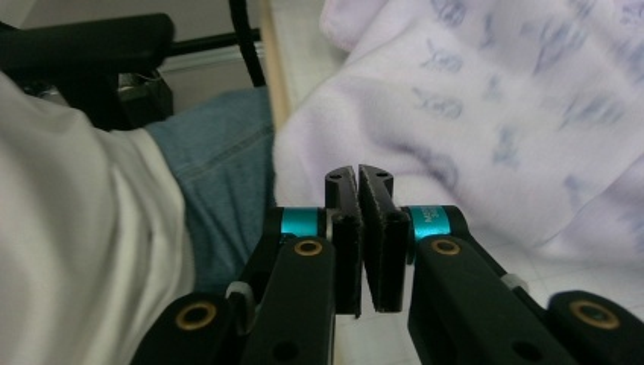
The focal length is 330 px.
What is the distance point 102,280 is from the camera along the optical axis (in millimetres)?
218

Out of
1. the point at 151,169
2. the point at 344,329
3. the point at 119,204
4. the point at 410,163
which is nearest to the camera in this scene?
the point at 344,329

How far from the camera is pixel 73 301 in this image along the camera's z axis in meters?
0.197

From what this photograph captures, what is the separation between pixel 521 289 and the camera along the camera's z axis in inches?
2.45

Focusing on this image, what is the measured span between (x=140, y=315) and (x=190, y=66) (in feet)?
4.177

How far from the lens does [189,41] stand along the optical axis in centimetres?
130.1

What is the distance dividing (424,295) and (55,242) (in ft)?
0.748

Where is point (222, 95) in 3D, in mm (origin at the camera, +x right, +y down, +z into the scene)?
(-116, -102, 387)

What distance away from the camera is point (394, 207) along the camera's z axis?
0.084 metres

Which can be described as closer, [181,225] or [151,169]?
[181,225]

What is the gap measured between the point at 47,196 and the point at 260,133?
7.38 inches

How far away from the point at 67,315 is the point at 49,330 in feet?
0.034

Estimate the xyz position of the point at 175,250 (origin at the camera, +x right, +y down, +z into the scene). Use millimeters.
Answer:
(-117, 55, 264)

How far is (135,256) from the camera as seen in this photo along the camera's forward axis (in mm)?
238

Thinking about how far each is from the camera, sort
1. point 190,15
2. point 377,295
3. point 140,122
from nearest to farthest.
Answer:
point 377,295 → point 140,122 → point 190,15

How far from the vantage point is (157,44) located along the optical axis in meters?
0.366

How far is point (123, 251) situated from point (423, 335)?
23.3 cm

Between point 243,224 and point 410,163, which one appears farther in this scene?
point 243,224

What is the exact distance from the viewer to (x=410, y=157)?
175mm

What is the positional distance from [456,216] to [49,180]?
0.261m

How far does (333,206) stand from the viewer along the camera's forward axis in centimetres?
9.8

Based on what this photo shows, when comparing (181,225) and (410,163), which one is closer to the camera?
(410,163)

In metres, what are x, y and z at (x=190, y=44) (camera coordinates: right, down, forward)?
(-0.518, -0.543, 1.301)
